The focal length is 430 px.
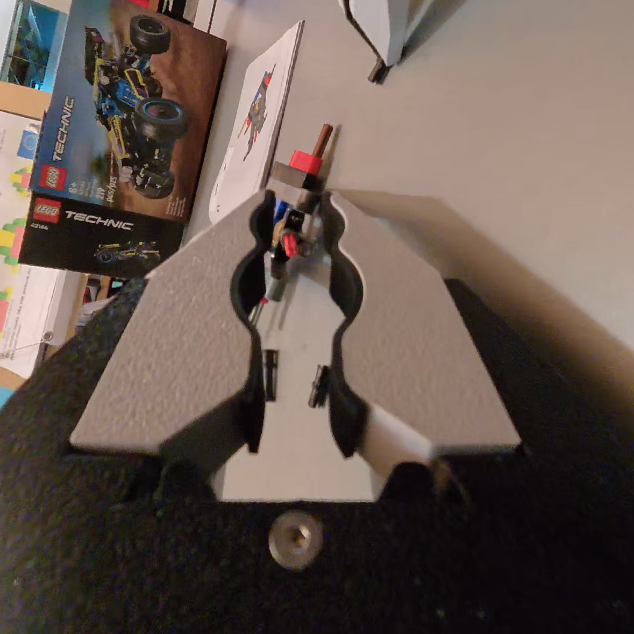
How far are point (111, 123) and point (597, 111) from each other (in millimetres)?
400

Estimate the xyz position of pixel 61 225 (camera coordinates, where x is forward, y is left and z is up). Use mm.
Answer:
(382, 238, 87)

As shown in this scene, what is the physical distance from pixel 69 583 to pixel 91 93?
42.2 centimetres

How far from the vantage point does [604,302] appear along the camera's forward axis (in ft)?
0.293

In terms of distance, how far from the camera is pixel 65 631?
0.158ft

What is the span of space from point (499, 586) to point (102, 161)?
42.9 cm

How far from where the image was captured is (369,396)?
0.074 metres

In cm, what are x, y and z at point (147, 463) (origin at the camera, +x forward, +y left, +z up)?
(6.6, 2.5, -2.0)

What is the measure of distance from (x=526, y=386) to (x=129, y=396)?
6.6cm

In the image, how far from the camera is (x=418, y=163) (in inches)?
5.47

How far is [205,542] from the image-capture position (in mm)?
55

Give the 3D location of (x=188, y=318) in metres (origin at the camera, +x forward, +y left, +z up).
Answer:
(0.086, 0.026, 0.001)

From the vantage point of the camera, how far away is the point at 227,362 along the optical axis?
0.257ft

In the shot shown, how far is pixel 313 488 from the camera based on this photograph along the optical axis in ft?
0.573

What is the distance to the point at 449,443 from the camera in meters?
0.069

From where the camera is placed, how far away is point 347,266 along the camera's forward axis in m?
0.102

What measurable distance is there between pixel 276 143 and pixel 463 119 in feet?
0.500
